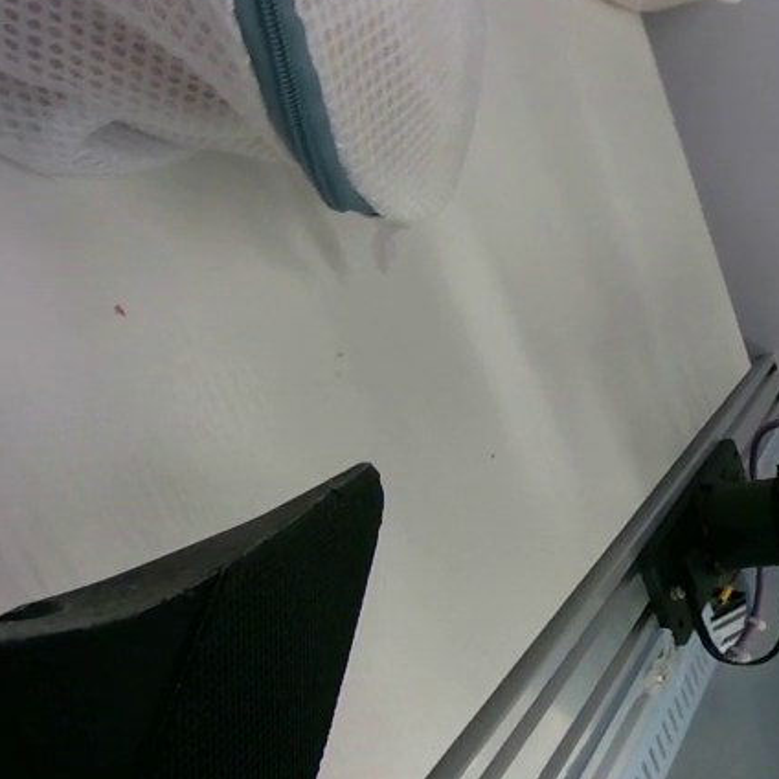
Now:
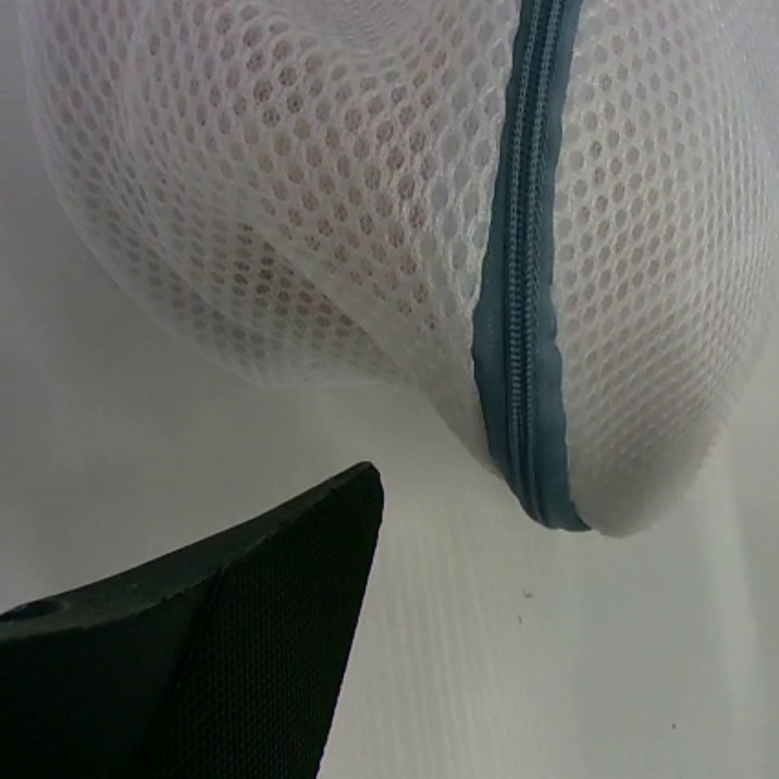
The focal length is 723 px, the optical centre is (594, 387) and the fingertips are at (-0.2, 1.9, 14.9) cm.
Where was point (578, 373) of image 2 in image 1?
[319, 44]
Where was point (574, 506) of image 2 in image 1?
[347, 174]
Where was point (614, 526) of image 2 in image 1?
[390, 198]
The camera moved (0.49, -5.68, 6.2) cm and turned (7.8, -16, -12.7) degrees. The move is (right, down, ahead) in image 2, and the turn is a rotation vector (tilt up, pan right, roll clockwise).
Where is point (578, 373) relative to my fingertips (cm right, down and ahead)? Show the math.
In image 1: (319, 44)
Lens distortion: small
Corrected for the turn = (319, 44) rotated by (-7.8, 16, 12.7) degrees = (602, 146)
Shift in y = 146 - 373 = -227 px
Pixels from centre = 146 - 387 = -241 px
Depth = (focal length × move down - pixels from centre × move ahead) / shift = (723 × (-5.68) - (-241) × 6.2) / (-227) = (-4106.64 - (-1494.2)) / (-227) = -2612.44 / (-227) = 11.5 cm
Right of the camera = (x - centre x) × depth / focal length = (578 - 594) × 11.5 / 723 = -0.3 cm
Down from the camera = (y - centre y) × depth / focal length = (373 - 387) × 11.5 / 723 = -0.2 cm
From the fingertips = (right, down, depth) - fingertips = (-0.3, -0.2, 11.5) - (-0.2, 1.9, 14.9) = (-0.1, -2.1, -3.4) cm
Between the fingers? no
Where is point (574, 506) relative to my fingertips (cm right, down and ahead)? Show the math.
In image 1: (347, 174)
Lens distortion: small
Corrected for the turn = (347, 174) rotated by (-7.8, 16, 12.7) degrees = (598, 261)
Shift in y = 261 - 506 = -245 px
Pixels from centre = 261 - 387 = -126 px
Depth = (focal length × move down - pixels from centre × move ahead) / shift = (723 × (-5.68) - (-126) × 6.2) / (-245) = (-4106.64 - (-781.2)) / (-245) = -3325.44 / (-245) = 13.6 cm
Right of the camera = (x - centre x) × depth / focal length = (574 - 594) × 13.6 / 723 = -0.4 cm
Down from the camera = (y - centre y) × depth / focal length = (506 - 387) × 13.6 / 723 = 2.2 cm
From the fingertips = (right, down, depth) - fingertips = (-0.4, 2.2, 13.6) - (-0.2, 1.9, 14.9) = (-0.2, 0.3, -1.3) cm
Between the fingers? yes
